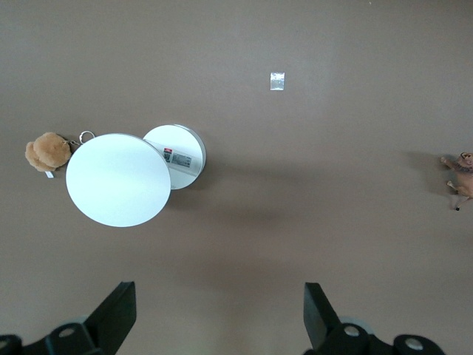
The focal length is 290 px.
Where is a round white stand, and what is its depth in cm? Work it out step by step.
Position in the image: (179, 144)
Endpoints: (165, 125), (195, 179)
Apparent span = sqrt((195 - 165)^2 + (179 - 125)^2) = 62 px
Physical span ≈ 11.0 cm
Depth = focal length * physical span / apparent span = 290 * 11.0 / 62 = 51.5 cm
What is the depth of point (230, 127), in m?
0.53
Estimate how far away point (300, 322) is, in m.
0.62
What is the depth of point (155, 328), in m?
0.64
